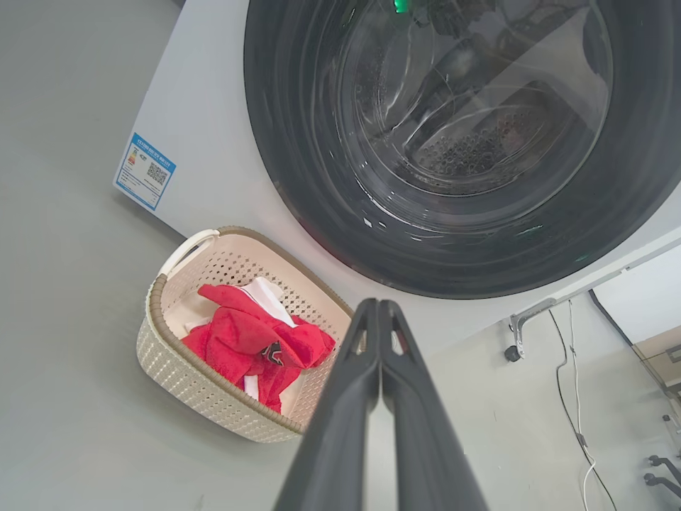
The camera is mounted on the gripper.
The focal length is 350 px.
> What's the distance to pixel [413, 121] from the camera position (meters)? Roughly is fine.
0.44 m.
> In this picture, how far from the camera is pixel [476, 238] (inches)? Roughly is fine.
17 in from the camera.
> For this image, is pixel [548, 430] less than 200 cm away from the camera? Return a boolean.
True
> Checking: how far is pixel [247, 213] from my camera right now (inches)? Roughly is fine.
The camera is 20 in from pixel [247, 213].
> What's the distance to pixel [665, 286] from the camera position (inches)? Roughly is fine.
Looks like 104 in.
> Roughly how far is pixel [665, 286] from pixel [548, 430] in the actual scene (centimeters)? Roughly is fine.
259 cm
